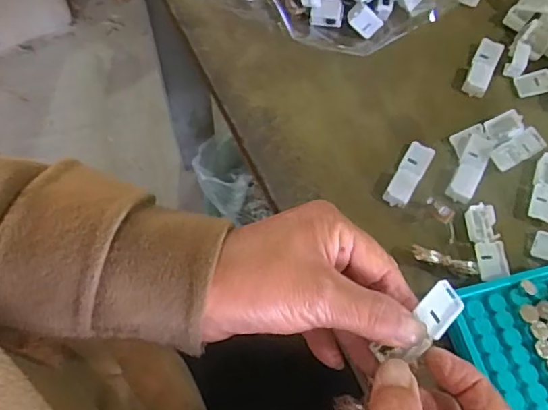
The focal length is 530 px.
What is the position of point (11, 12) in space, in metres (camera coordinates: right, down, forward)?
(-0.575, -0.423, 1.171)

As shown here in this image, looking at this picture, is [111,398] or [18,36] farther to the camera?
[18,36]

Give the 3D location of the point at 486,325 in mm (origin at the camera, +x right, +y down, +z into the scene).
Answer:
(134, 76, 336)

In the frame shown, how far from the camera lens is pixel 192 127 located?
39.80 inches

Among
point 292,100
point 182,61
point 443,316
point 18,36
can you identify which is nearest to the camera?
point 443,316

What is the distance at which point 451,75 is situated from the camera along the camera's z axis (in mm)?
438

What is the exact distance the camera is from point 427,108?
16.71 inches

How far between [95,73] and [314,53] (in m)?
0.97

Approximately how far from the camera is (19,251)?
0.791ft

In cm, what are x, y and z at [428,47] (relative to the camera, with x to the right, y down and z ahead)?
(12.8, -13.1, 44.4)

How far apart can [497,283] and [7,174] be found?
29.5cm

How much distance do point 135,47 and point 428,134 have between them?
1019 mm

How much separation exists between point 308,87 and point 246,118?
0.06m

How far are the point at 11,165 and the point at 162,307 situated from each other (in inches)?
4.27

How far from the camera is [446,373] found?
0.831ft

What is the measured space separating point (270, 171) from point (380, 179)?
0.08 m

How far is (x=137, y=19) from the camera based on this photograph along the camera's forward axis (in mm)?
1324

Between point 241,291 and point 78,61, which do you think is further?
point 78,61

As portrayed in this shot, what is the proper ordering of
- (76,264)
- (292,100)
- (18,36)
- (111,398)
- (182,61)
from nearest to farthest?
1. (76,264)
2. (111,398)
3. (292,100)
4. (182,61)
5. (18,36)

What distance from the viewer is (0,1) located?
1.14 m

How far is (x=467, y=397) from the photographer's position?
0.813 feet

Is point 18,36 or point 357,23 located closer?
point 357,23

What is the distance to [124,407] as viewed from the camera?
14.37 inches
